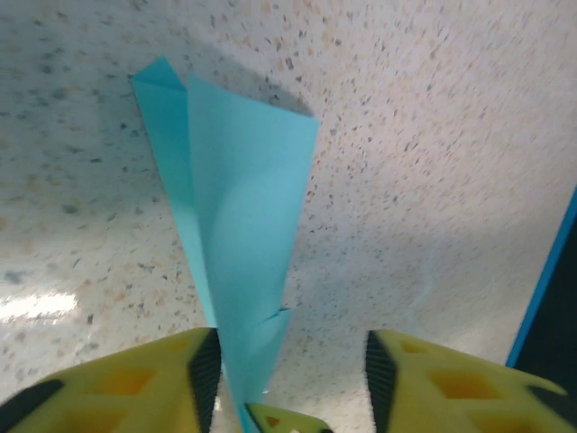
How far do you reckon the bench near [433, 135] is from pixel [15, 208]? Roughly is fine. Don't use digits. -> Two hundred sixteen millimetres
Distance of pixel [212, 262] relative to pixel [256, 152]? Roughly is fine. Don't use digits. -> Fifty millimetres
Depth estimate for the bench near [433, 135], please. Roughly is fine. Don't use digits. -> Two hundred twenty-two millimetres
For this image, determine the depth of pixel [532, 272]. Roughly is fine. Don't use digits. -> Four hundred fifty-nine millimetres
Work out which of pixel [15, 208] and pixel [367, 267] is closer to the camera. -> Pixel [15, 208]
What's the depth to pixel [320, 175]? Roughly is fine. Don't use digits. -> One hundred seventy-four millimetres
checking depth order, pixel [212, 262] or pixel [122, 250] nearer the camera? -> Pixel [122, 250]
